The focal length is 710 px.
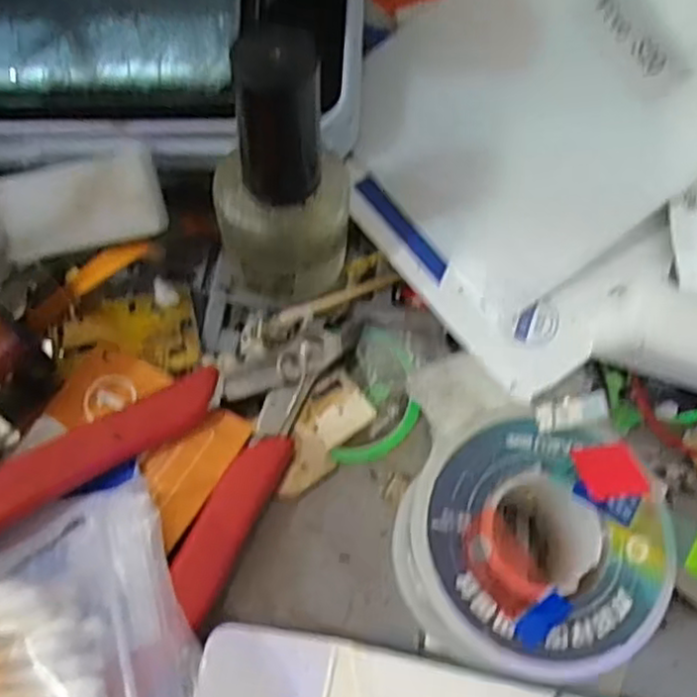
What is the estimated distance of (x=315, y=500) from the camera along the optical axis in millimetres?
179

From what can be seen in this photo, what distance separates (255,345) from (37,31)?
0.10 m

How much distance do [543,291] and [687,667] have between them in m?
0.10

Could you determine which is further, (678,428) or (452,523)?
(678,428)

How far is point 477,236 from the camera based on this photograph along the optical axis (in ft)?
0.61

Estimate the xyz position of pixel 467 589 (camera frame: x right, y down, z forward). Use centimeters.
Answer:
(2.4, 4.8, 14.1)

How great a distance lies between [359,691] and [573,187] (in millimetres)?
136

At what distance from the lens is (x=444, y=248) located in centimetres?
18.7

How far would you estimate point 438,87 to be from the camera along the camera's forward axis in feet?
0.64

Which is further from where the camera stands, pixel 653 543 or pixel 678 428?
pixel 678 428

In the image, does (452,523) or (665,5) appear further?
(665,5)

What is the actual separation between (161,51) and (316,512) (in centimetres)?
11.9

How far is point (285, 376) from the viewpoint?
183 mm

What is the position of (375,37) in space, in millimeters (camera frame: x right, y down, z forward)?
(8, -89, 204)

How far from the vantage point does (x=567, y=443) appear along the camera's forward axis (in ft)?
0.51

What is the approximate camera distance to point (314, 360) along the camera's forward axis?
7.35 inches

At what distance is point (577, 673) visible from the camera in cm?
13.8

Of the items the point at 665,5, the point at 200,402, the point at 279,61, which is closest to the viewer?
the point at 279,61

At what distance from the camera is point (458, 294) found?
0.601ft

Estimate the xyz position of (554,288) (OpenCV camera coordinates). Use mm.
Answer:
(54, -16, 185)

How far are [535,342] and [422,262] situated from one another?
0.04m

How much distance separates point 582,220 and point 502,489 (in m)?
0.08

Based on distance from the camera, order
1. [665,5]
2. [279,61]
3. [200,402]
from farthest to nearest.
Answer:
[665,5] > [200,402] > [279,61]
